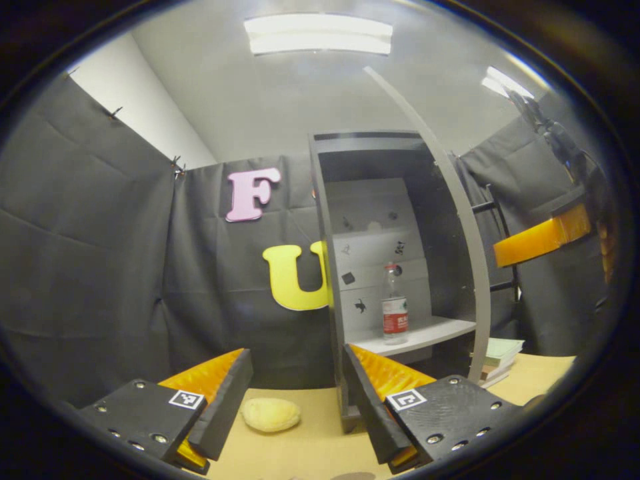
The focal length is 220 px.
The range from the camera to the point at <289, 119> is 79.4 in.
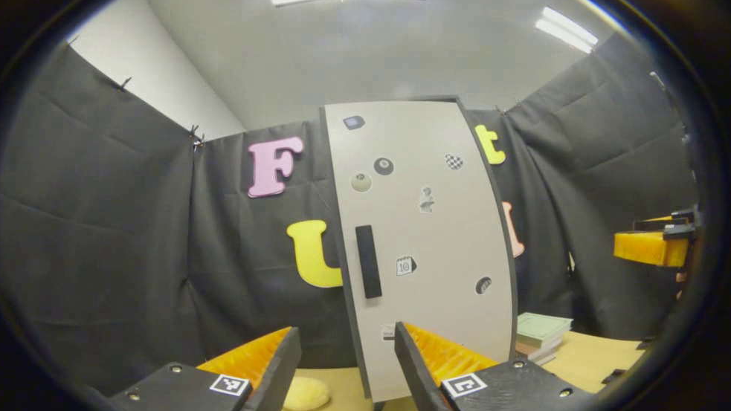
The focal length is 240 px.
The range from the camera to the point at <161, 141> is 30.9 in.
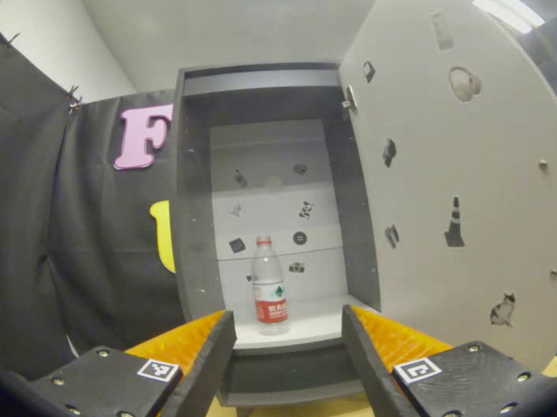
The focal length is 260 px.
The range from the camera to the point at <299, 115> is 28.2 in.
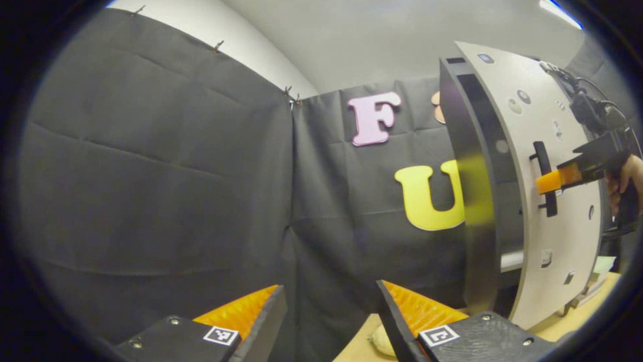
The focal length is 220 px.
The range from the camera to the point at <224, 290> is 22.9 in.
